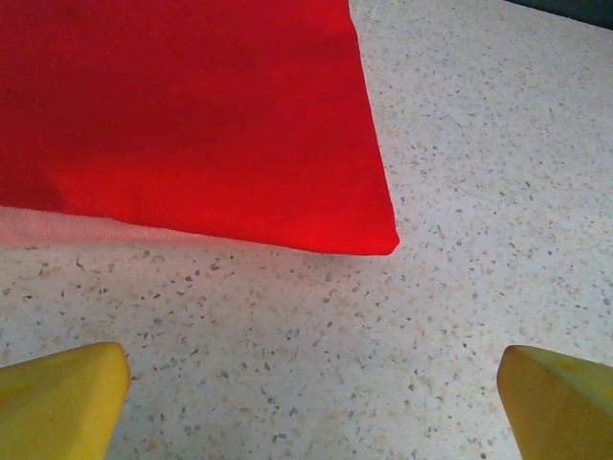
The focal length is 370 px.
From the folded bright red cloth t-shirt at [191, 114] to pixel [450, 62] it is 23.9 cm.
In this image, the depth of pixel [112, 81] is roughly 16.0 cm.
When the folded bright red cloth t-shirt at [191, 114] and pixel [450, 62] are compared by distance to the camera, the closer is the folded bright red cloth t-shirt at [191, 114].
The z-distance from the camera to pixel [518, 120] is 28.6 cm.
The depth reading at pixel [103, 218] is 14.3 cm.
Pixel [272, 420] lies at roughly 14.3 cm from the camera.
